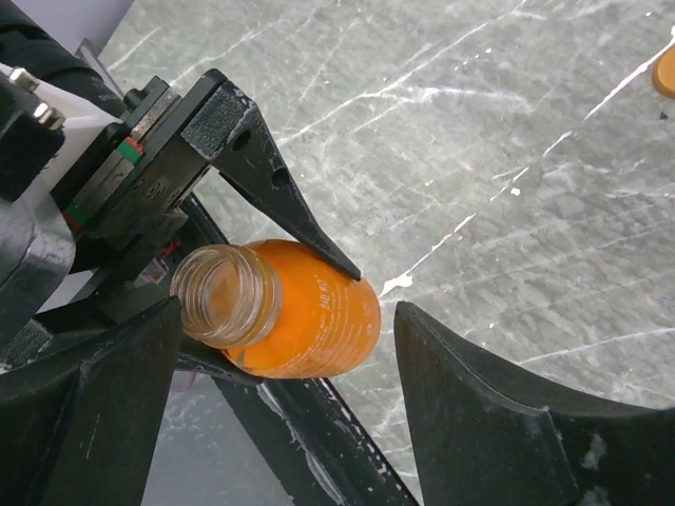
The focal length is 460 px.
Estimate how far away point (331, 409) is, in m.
0.472
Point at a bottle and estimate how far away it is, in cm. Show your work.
Location: (277, 310)
Edges: (275, 240), (275, 377)
Span in the image = 377 - 240 = 137 px
Physical span ~ 5.8 cm
Distance from the camera = focal length * physical span / span in the image = 460 * 5.8 / 137 = 19.5 cm
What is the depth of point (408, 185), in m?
0.437
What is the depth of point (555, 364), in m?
0.381
